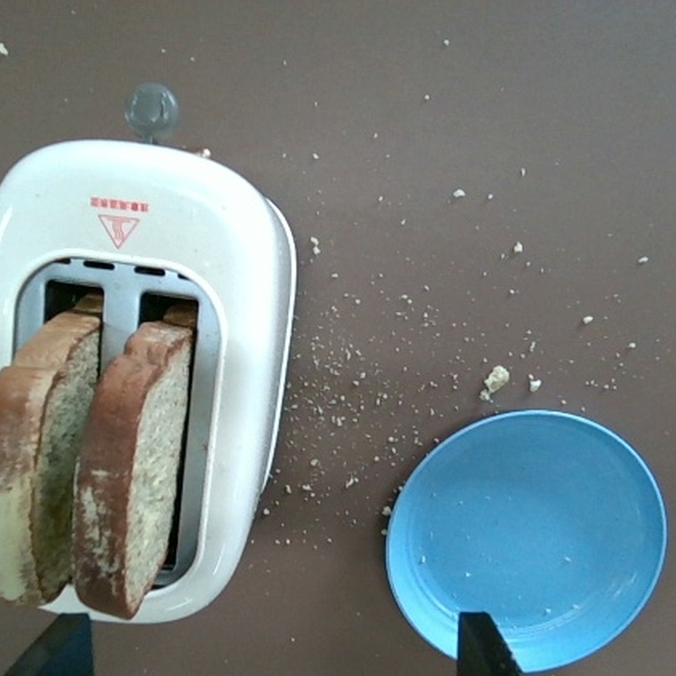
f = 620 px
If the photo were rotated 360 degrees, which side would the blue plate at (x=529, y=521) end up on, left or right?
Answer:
right
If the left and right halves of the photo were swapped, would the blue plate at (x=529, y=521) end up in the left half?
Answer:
yes
